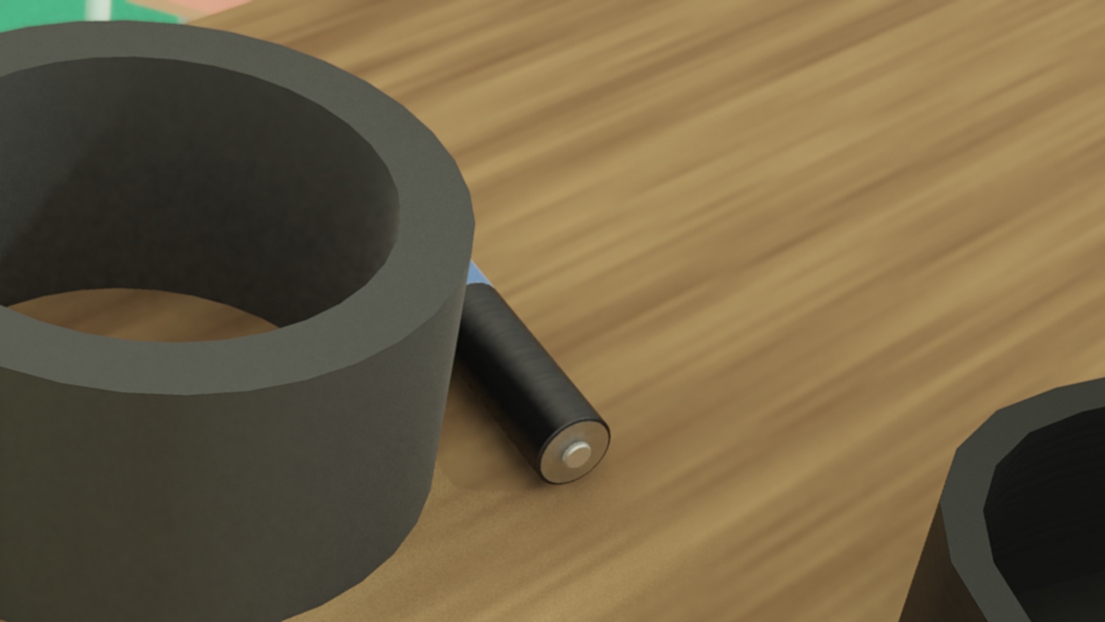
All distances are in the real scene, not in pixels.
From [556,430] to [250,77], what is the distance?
7.7 cm

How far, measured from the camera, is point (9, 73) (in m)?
0.400

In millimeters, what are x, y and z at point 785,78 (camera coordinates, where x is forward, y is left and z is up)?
(534, -50, 50)

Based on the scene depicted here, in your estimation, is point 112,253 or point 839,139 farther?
point 839,139

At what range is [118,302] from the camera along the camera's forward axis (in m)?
0.435

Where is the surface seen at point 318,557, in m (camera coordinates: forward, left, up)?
(0.375, 0.035, -0.037)

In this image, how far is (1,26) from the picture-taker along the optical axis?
7.163 ft

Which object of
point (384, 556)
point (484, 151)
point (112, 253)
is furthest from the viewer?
point (484, 151)

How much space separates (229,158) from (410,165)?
1.58 inches

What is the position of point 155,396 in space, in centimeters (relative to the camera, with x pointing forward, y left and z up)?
(34.2, 5.5, -1.2)

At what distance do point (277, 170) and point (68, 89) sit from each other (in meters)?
0.037

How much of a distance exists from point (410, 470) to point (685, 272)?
0.102 meters

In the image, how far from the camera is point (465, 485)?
0.411 metres

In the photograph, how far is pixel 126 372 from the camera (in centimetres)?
34.4

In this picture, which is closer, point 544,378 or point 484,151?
point 544,378

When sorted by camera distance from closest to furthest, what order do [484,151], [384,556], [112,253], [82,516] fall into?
[82,516] < [384,556] < [112,253] < [484,151]

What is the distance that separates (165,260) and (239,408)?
9.4 cm

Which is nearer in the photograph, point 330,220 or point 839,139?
point 330,220

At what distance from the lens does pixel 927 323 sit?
1.539 ft

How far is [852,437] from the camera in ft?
1.435

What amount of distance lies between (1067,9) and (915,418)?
0.562ft

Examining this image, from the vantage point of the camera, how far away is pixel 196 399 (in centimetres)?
34.4

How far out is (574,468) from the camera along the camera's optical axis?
1.355 ft
